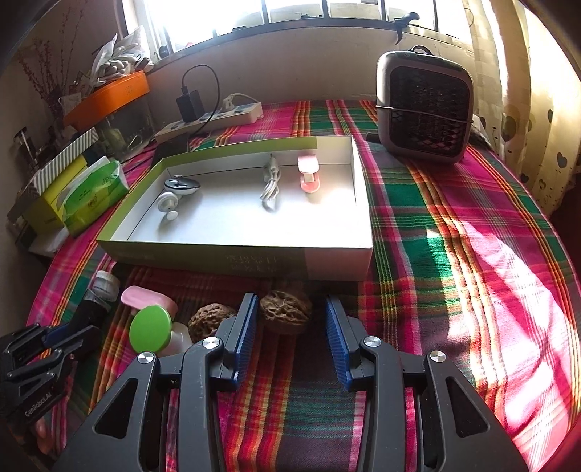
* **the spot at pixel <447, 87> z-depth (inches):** 6
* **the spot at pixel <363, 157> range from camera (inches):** 10
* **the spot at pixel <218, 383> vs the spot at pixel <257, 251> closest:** spot at pixel <218, 383>
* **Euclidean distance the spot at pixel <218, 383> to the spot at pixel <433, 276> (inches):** 6
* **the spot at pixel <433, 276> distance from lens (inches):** 5
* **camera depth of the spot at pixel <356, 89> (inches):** 17
